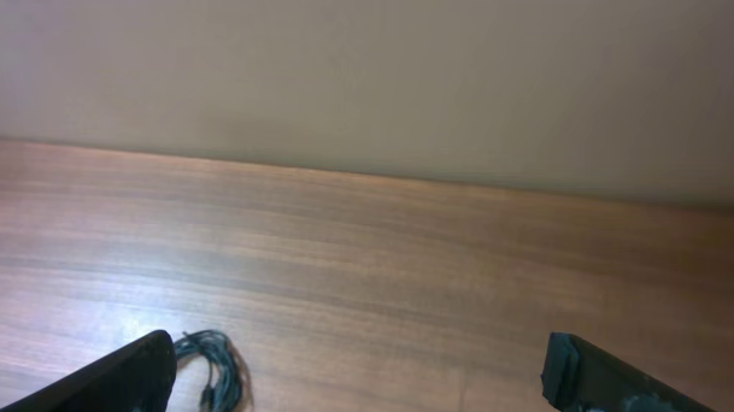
If I drew a straight line from point <334, 242> to point <94, 153>, how long would it be (centimeters)?
51 centimetres.
How far apart are point <552, 325> and point <128, 283> in real space, point to point (centimeters)?
58 centimetres.
what is distance of point <94, 153> to the camera
Report lengths in centimeters.
72 centimetres.
Which of these is closer to the viewer: point <552, 325> or point <334, 242>?
Point <552, 325>.
How far into the scene is point <463, 218>, counting from the camera (centimeters)?
59 centimetres.
